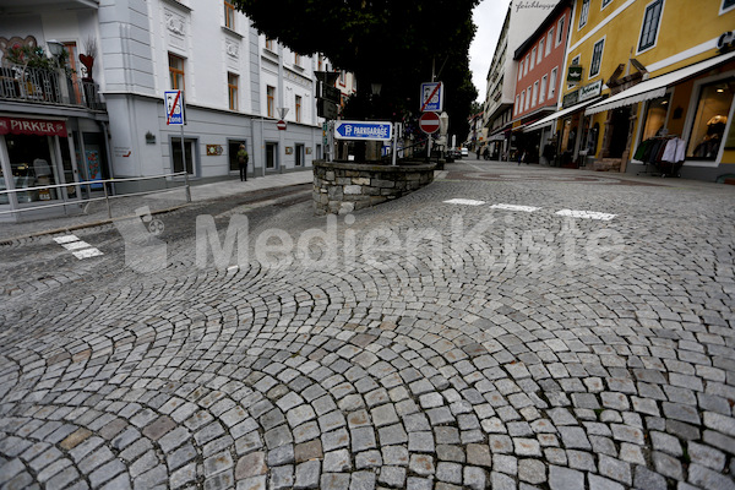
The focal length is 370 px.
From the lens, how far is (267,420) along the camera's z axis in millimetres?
2230

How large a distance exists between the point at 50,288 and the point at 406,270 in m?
4.88

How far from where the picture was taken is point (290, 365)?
109 inches

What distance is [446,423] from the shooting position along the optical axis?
2.11 metres

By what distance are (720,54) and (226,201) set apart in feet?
52.1

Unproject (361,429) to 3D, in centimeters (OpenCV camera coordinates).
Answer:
(-3, 106, 212)

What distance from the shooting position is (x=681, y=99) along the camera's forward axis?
12969mm

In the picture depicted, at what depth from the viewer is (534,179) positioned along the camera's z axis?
11.8 m

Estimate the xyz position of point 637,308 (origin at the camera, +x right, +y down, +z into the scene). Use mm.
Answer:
(2272, 531, 3096)

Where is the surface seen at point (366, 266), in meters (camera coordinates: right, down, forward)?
(-0.01, 0.28, 4.79)

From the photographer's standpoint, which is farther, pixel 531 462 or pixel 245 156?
pixel 245 156

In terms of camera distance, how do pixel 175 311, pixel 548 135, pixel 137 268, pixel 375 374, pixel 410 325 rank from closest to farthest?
pixel 375 374, pixel 410 325, pixel 175 311, pixel 137 268, pixel 548 135

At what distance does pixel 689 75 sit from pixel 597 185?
413 cm

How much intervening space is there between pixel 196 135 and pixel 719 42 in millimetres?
18610

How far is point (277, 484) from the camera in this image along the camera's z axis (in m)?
1.83

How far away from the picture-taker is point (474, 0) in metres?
8.51

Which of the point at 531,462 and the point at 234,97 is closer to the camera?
the point at 531,462

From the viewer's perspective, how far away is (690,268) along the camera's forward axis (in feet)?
12.5

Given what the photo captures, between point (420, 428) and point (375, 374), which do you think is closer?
point (420, 428)

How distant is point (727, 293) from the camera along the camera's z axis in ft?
10.7

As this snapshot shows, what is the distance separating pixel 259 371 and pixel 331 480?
1.11 m

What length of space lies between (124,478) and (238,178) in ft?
61.3

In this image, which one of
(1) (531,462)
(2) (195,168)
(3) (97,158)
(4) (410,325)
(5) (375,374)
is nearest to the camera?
(1) (531,462)
